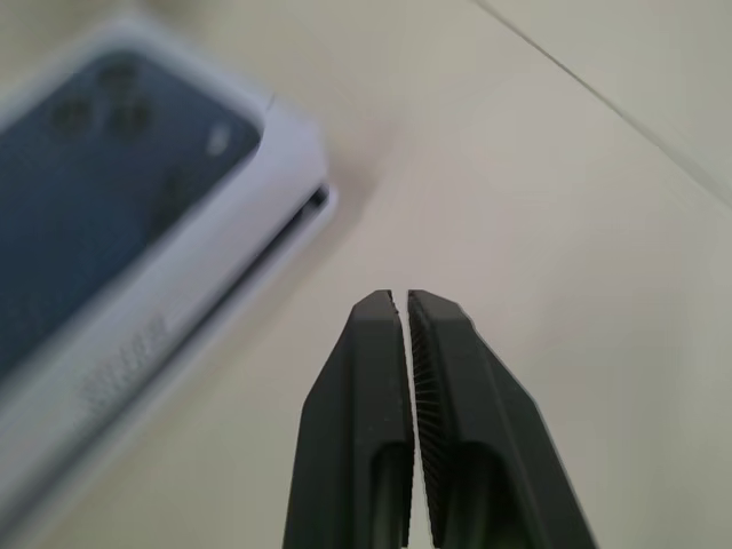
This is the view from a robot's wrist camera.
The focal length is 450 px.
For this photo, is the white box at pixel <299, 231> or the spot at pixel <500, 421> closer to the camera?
Should be the spot at pixel <500, 421>.

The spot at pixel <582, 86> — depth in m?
Somewhere near 0.217 meters.

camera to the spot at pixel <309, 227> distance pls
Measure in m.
0.162 meters.

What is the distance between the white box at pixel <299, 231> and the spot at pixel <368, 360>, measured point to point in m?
Straight line: 0.095 meters.

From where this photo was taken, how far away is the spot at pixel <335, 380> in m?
Its depth is about 0.069 meters.

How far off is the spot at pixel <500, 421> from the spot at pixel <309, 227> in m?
I'd say 0.113 meters.

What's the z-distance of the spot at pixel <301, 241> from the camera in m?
It's 0.162 meters away.

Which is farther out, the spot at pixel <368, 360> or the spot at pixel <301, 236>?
The spot at pixel <301, 236>.

